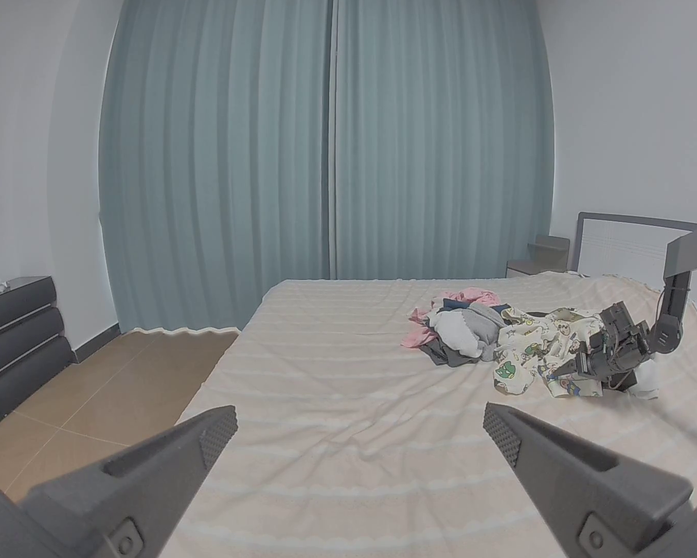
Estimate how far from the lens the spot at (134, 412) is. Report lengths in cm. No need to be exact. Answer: ~92 centimeters
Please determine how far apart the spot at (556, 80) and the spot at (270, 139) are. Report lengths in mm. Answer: ~2187 millimeters
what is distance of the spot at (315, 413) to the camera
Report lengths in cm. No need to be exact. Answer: ~47 centimeters
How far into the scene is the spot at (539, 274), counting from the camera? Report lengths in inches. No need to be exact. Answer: ~58 inches
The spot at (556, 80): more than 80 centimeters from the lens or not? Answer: yes
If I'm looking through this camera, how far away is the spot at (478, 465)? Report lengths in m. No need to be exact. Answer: ~0.33 meters
